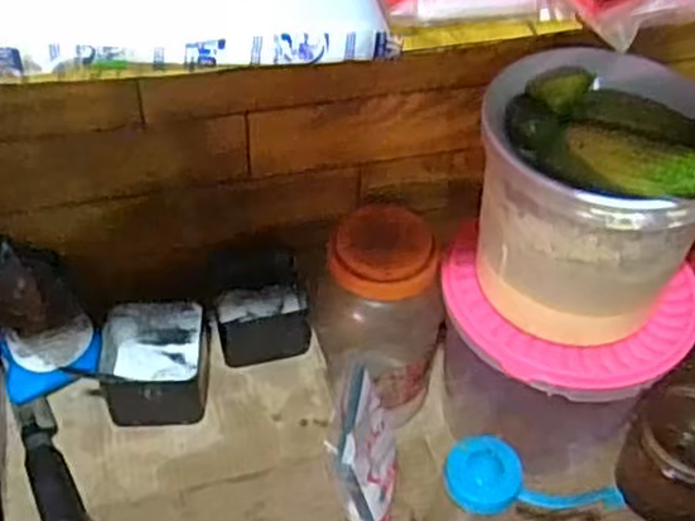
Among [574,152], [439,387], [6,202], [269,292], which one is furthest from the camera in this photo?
[439,387]

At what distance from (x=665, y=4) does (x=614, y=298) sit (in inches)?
12.67

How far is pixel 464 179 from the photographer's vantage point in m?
0.776

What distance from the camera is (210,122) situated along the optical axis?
669mm

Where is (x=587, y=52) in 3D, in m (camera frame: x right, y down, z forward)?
(0.189, -0.164, 0.680)

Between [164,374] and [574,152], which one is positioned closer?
[574,152]

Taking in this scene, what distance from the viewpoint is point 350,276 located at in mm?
704

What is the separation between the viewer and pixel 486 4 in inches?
13.48

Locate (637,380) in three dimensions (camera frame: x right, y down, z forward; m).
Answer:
(0.219, 0.090, 0.658)

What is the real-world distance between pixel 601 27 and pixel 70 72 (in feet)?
0.659

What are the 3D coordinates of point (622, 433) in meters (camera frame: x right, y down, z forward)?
(0.260, 0.163, 0.825)

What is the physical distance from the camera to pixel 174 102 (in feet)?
2.126

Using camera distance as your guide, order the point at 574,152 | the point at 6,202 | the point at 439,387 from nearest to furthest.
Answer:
the point at 574,152 < the point at 6,202 < the point at 439,387

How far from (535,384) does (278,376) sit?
20.7cm

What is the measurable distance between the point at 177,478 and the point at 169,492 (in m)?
0.012

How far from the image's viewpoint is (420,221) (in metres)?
0.733

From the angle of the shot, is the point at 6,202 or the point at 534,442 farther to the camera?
the point at 534,442

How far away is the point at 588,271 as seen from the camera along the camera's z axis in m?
0.606

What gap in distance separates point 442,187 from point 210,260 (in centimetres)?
21.2

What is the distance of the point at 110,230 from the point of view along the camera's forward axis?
28.13 inches

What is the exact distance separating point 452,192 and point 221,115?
0.732ft

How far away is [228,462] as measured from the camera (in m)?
0.675

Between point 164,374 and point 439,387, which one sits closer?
point 164,374
